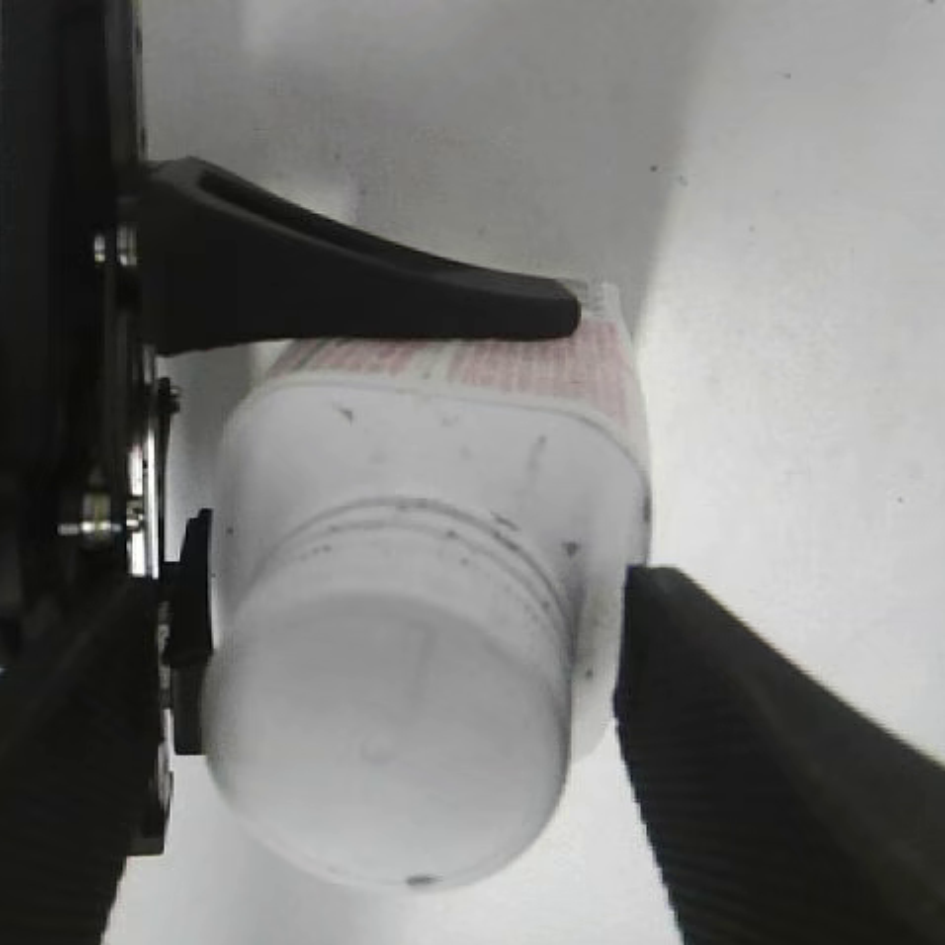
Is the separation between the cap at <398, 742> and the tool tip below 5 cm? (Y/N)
Y.
